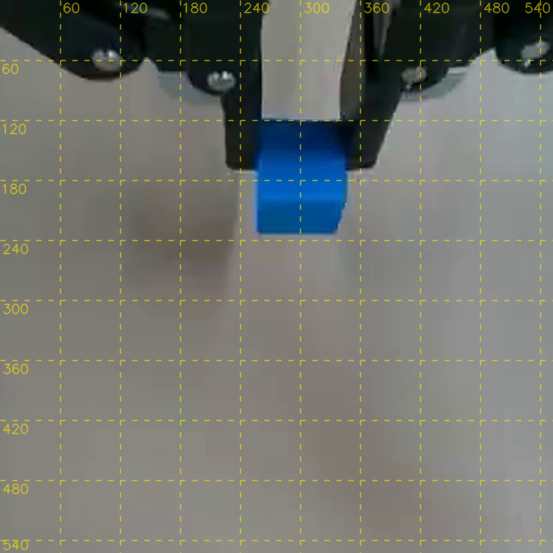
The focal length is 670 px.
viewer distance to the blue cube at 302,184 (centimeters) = 15
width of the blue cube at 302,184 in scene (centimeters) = 2
